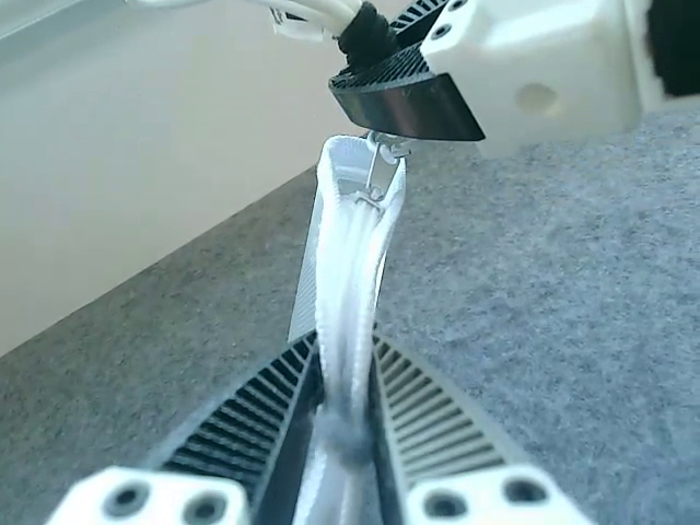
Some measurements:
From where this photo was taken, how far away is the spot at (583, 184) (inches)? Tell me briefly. Roughly 16 in from the viewpoint.
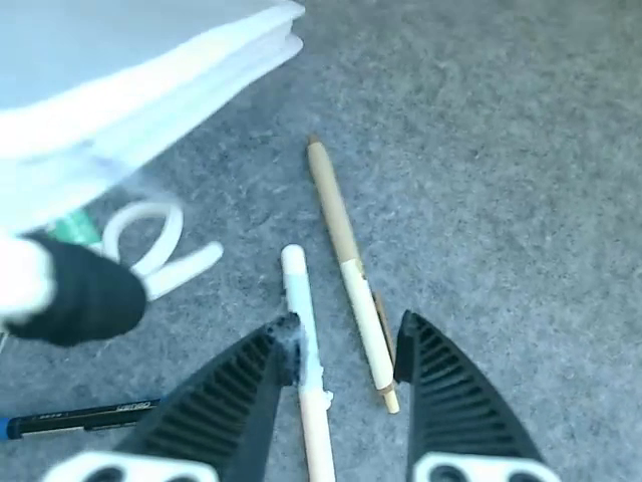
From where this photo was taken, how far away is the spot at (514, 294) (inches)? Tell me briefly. Roughly 9 in from the viewpoint.
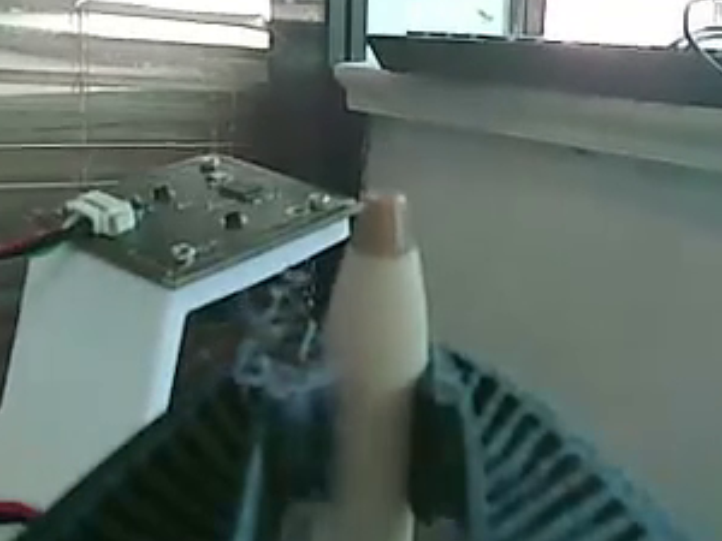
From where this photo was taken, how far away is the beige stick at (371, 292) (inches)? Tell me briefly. Roughly 5 in from the viewpoint.
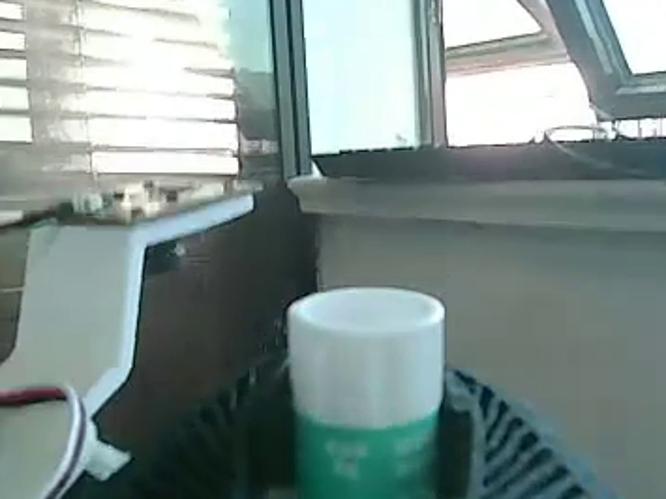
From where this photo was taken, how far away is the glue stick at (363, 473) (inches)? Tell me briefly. Roughly 5 in from the viewpoint.
